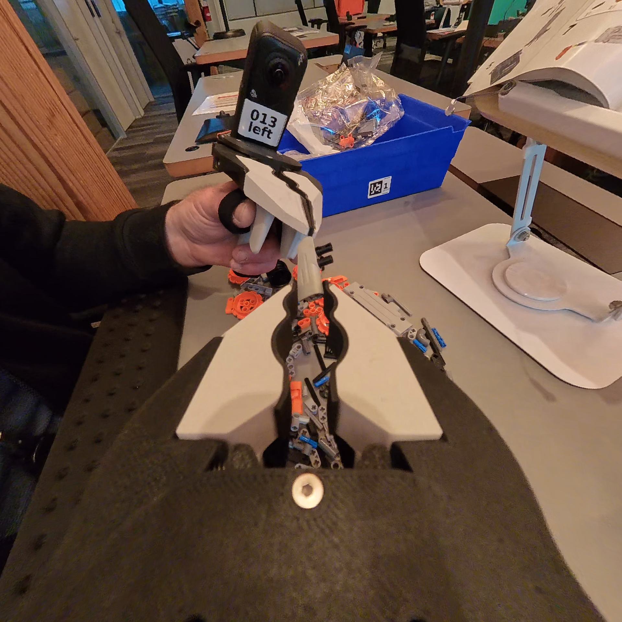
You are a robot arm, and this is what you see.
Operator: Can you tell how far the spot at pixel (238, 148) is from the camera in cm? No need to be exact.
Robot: 21
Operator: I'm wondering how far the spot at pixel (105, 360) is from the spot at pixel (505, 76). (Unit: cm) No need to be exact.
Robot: 47
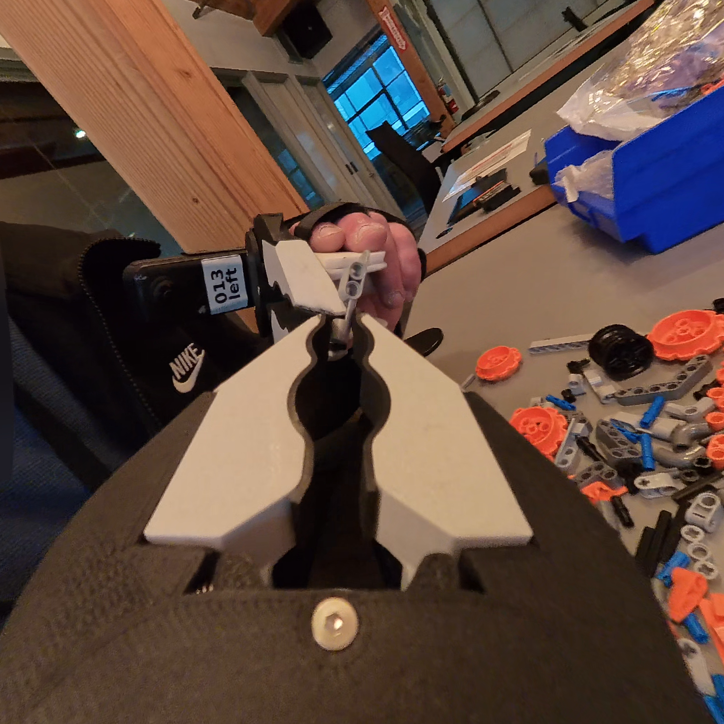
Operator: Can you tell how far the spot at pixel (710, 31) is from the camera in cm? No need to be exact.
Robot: 40
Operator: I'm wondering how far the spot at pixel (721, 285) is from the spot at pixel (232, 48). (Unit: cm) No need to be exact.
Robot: 480
